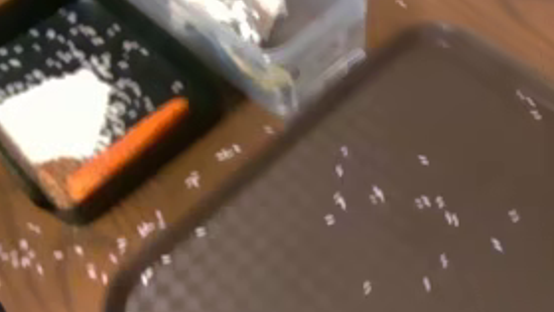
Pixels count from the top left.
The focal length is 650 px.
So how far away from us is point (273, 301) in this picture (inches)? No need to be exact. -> 20 in
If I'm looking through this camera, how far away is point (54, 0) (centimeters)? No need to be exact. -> 71 cm
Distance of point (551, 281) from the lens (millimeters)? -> 468 mm
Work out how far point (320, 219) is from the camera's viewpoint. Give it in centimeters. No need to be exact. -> 53 cm
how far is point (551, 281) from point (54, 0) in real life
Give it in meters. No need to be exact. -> 0.57 m
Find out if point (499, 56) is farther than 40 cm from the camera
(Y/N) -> Y
